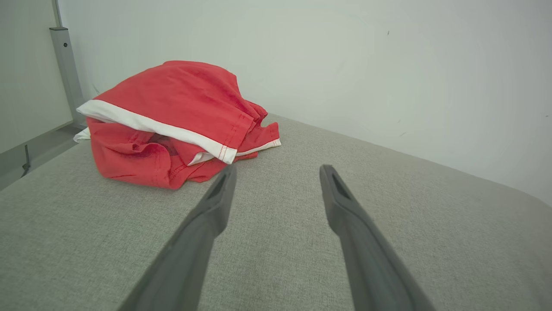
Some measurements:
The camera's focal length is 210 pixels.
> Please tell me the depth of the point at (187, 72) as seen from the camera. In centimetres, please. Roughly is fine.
29 centimetres.
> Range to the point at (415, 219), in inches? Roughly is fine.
11 inches.
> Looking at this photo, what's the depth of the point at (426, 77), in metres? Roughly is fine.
0.55 metres.
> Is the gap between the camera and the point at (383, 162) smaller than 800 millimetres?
Yes.
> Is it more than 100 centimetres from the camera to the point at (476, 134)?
No.
